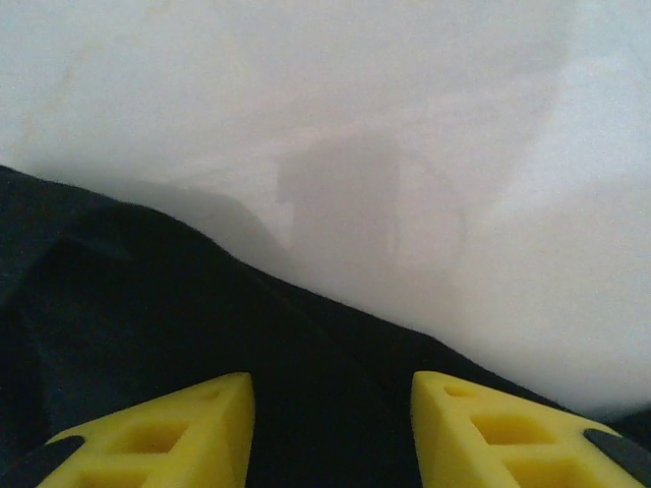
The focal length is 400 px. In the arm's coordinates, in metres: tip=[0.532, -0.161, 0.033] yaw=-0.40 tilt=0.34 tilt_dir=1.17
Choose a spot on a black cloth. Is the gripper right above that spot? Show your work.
Black cloth: pixel (125, 309)
Spot straight below the gripper: (332, 389)
Error right in the picture ≈ -0.047 m
Error up in the picture ≈ 0.020 m
Picture right, in the arm's axes = (cos(yaw), sin(yaw)) = (cos(-0.40), sin(-0.40)) = (0.921, -0.389)
Picture up, in the arm's axes = (-sin(yaw), cos(yaw)) = (0.389, 0.921)
Move = error right × picture right + error up × picture up = -0.047 × (0.921, -0.389) + 0.020 × (0.389, 0.921) = (-0.036, 0.037) m
New position = tip + move = (0.532, -0.161) + (-0.036, 0.037) = (0.496, -0.124) m
Length of the move = √((-0.036)² + 0.037²) = 0.052 m
Lined up (within 0.02 m)? 0.052 ≥ 0.02, so no
